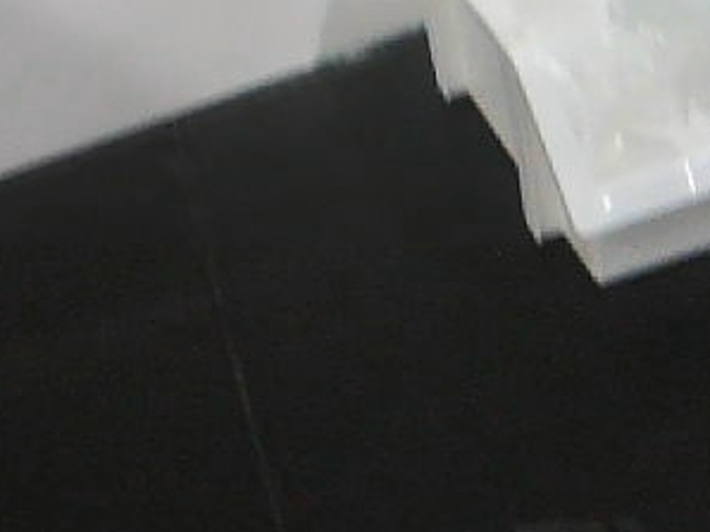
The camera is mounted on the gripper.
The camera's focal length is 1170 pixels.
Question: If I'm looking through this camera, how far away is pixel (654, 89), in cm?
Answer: That's 61 cm.

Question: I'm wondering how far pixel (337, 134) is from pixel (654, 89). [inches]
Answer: Straight line: 7 in.

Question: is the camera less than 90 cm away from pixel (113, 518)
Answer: yep

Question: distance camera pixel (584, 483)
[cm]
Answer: That's 46 cm.

